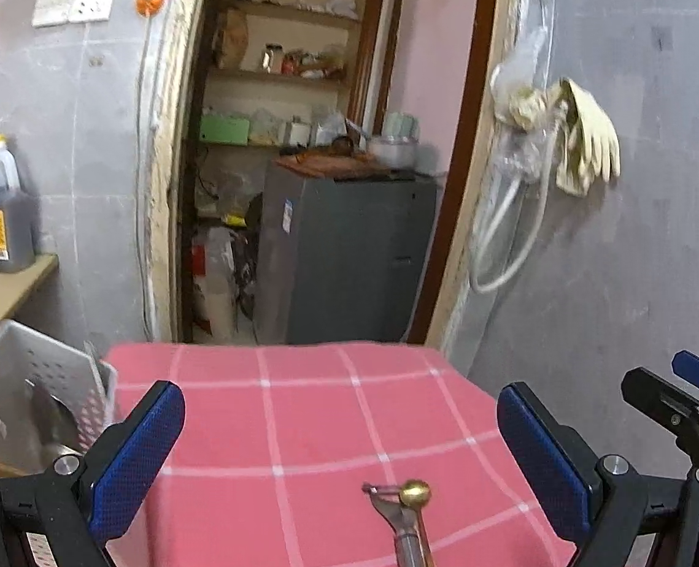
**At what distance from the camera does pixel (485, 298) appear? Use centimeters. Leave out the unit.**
98.9

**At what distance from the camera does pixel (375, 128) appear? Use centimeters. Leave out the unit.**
184.8

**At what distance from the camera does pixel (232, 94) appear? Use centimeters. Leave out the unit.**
178.1

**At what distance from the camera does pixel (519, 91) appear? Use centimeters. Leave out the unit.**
72.6

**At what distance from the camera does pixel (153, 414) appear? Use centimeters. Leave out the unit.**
8.4

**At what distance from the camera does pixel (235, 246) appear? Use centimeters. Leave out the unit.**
170.0

